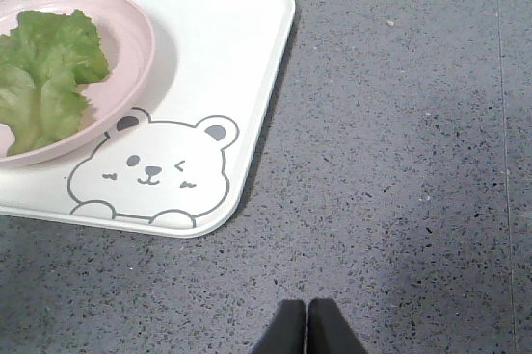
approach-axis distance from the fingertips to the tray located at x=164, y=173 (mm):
226
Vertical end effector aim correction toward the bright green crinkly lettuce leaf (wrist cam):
up
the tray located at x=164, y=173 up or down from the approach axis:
down
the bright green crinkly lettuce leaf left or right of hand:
left
